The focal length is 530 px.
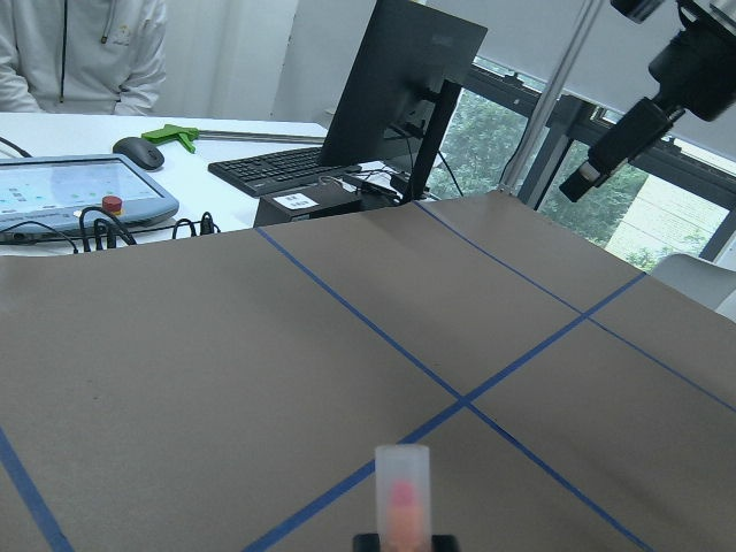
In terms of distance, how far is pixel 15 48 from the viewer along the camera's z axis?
3.838 feet

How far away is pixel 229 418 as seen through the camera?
18.73 inches

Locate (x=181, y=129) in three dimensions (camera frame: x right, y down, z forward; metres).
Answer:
(-0.446, -0.356, 1.274)

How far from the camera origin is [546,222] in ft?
4.208

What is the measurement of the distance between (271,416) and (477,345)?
1.060 feet

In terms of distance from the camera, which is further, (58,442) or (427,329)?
(427,329)

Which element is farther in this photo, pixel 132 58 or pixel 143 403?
pixel 132 58

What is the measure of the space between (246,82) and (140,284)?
2071mm

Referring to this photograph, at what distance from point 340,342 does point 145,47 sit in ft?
4.124

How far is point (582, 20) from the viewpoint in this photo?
1161mm

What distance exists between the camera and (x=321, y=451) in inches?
18.79

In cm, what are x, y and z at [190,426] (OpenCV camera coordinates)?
(-15.2, 12.6, 45.6)

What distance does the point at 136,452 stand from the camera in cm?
41.8

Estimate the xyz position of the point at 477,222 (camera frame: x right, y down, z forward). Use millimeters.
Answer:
(230, -117, 1120)

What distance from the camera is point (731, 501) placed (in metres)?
0.600

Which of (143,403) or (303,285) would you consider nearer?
(143,403)

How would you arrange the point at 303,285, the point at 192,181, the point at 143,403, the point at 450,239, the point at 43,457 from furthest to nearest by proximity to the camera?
the point at 192,181, the point at 450,239, the point at 303,285, the point at 143,403, the point at 43,457

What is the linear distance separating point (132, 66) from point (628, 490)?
5.013 feet

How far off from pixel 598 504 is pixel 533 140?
0.953 meters

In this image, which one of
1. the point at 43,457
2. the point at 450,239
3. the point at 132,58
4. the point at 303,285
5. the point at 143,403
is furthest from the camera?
the point at 132,58

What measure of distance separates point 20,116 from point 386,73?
2.509 ft

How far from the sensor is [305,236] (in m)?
0.820

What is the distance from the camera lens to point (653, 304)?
1043 mm
